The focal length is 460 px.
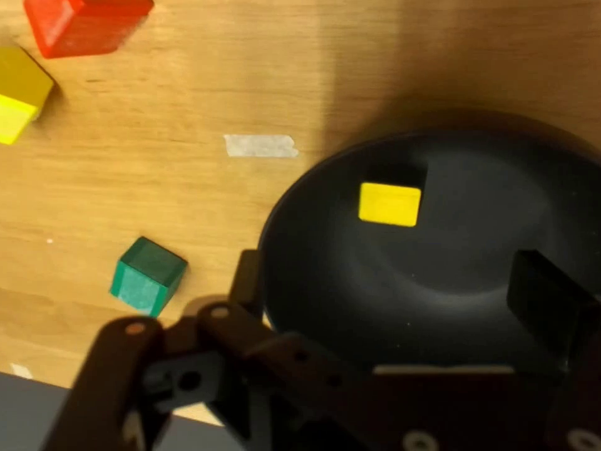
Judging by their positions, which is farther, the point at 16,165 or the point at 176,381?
the point at 16,165

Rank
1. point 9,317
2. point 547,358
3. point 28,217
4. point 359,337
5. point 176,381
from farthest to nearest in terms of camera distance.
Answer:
point 9,317 > point 28,217 > point 359,337 > point 547,358 > point 176,381

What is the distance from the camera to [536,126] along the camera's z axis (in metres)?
0.16

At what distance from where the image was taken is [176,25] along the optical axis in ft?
0.73

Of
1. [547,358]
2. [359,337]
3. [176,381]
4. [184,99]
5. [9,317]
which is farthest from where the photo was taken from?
[9,317]

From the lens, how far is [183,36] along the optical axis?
0.23 metres

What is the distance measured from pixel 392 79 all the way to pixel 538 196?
0.284ft

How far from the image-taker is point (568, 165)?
0.19 metres

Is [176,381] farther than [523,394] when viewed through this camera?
Yes

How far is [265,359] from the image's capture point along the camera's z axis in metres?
0.09

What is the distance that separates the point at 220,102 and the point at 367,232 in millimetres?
104

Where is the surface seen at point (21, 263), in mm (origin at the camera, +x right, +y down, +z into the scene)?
(-231, 32, 386)

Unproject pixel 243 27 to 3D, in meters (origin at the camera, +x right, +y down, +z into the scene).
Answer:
(-0.026, -0.092, 0.213)

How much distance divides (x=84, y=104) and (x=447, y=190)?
0.683ft

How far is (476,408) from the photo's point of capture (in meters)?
0.09

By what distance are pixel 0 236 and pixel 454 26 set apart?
365 mm

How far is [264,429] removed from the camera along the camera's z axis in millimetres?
99

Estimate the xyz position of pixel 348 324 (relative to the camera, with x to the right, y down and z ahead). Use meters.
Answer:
(0.028, 0.058, 0.266)

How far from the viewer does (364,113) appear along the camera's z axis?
0.22 metres

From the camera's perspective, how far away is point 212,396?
115 mm

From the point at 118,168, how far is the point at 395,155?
175 millimetres

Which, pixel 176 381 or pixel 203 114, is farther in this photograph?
pixel 203 114

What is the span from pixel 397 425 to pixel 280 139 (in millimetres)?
190
